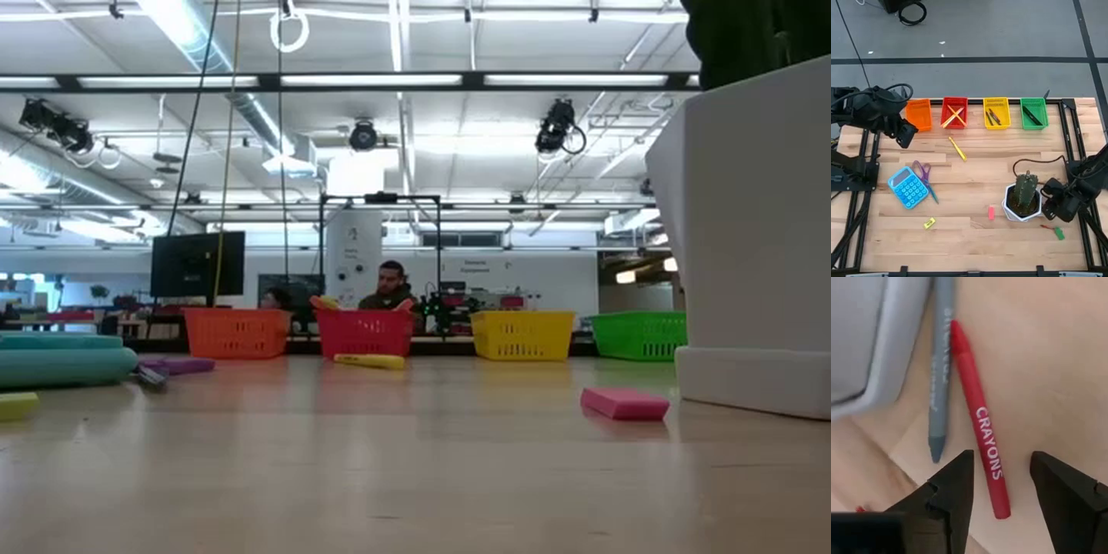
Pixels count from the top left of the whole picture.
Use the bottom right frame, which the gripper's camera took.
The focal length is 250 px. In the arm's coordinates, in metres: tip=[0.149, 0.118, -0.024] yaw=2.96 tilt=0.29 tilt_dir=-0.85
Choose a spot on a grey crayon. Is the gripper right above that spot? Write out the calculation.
Grey crayon: at (939, 377)
Spot straight below the gripper: (1007, 459)
Error right in the picture ~ -0.027 m
Error up in the picture ~ 0.035 m
Picture right, in the arm's axes = (cos(yaw), sin(yaw)) = (cos(2.96), sin(2.96)) = (-0.984, 0.181)
Picture up, in the arm's axes = (-sin(yaw), cos(yaw)) = (-0.181, -0.984)
Move = error right * picture right + error up * picture up = -0.027 * (-0.984, 0.181) + 0.035 * (-0.181, -0.984) = (0.020, -0.039) m
Goal = tip + move = (0.149, 0.118) + (0.020, -0.039) = (0.169, 0.079) m
Distance to move = sqrt(0.020**2 + (-0.039)**2) = 0.044 m
Lined up (within 0.02 m)? 0.044 >= 0.02, so no
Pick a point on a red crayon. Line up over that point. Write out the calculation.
Red crayon: at (980, 434)
Spot straight below the gripper: (1007, 459)
Error right in the picture ~ -0.011 m
Error up in the picture ~ 0.013 m
Picture right, in the arm's axes = (cos(yaw), sin(yaw)) = (cos(2.96), sin(2.96)) = (-0.984, 0.181)
Picture up, in the arm's axes = (-sin(yaw), cos(yaw)) = (-0.181, -0.984)
Move = error right * picture right + error up * picture up = -0.011 * (-0.984, 0.181) + 0.013 * (-0.181, -0.984) = (0.008, -0.015) m
Goal = tip + move = (0.149, 0.118) + (0.008, -0.015) = (0.157, 0.103) m
Distance to move = sqrt(0.008**2 + (-0.015)**2) = 0.017 m
Lined up before moving (within 0.02 m)? 0.017 < 0.02, so yes
